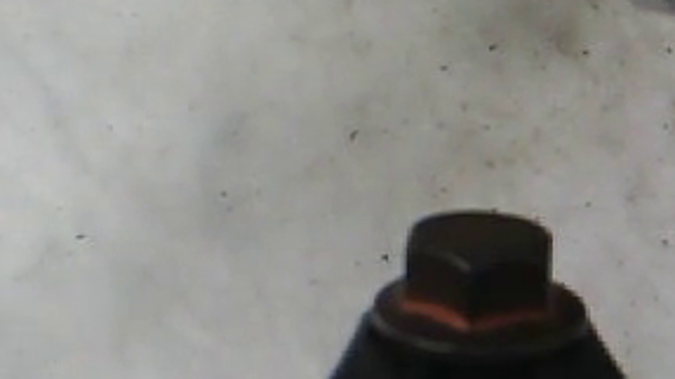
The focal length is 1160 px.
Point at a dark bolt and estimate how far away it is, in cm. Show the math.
Position in the image: (476, 267)
Endpoints: (405, 271), (549, 271)
Size in the image = 549 − 405 = 144 px
Real size ≈ 1.3 cm
Distance = focal length × real size ÷ size in the image = 1160 × 1.3 ÷ 144 = 10.5 cm
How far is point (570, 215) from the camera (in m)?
0.25
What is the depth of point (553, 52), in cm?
25.4
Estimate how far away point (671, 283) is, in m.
0.25
